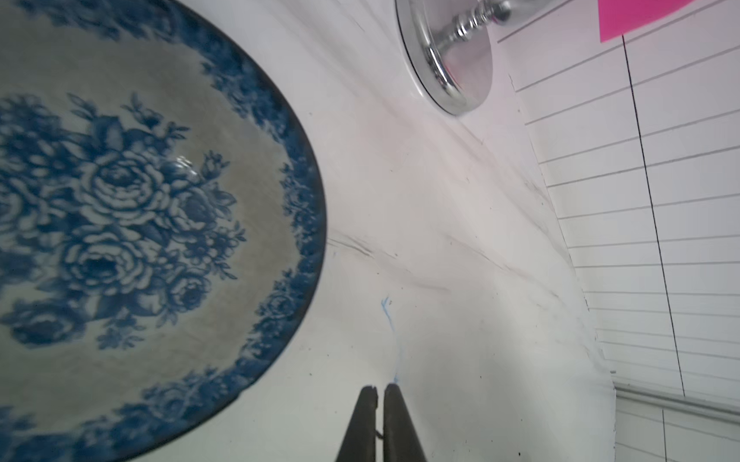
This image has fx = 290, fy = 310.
What's the distance to the spot at x=435, y=459 from the camera position? Report lengths in cm. 24.3
Estimate the real-world distance between the spot at x=435, y=459 and the spot at x=458, y=417. Report lengths in cm. 4.4
closer one? the spot at x=668, y=243 / the spot at x=30, y=339 spot at x=30, y=339
I need to know if the spot at x=458, y=417 is closer than 20 cm to the camera. No.
distance from camera to the spot at x=377, y=19? Report lengths in cm. 24.2
Give the 3D distance separating the spot at x=668, y=243 and the spot at x=243, y=263. Report lengths in cm. 68.3
Report the depth value at the spot at x=110, y=202. Report lengths in cm. 10.9
